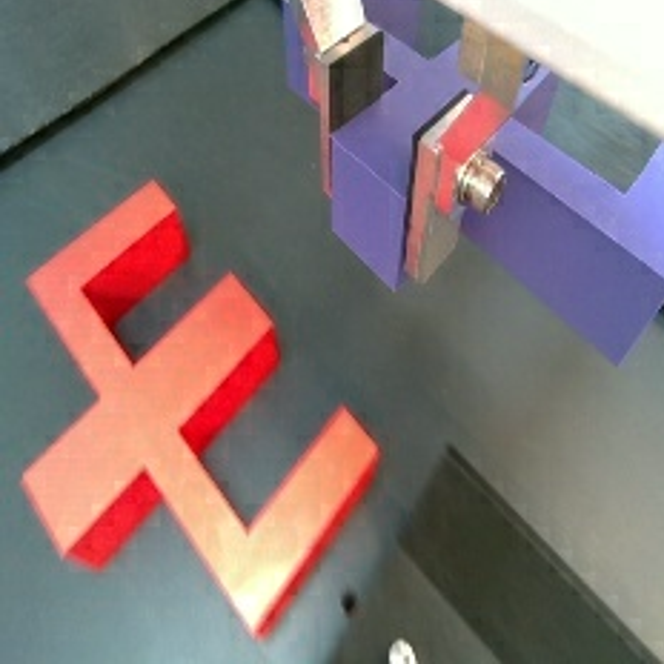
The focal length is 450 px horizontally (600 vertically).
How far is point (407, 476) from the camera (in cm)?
20.9
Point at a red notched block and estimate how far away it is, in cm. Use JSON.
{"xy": [138, 447], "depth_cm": 17.4}
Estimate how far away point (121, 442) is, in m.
0.175
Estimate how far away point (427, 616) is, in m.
0.180
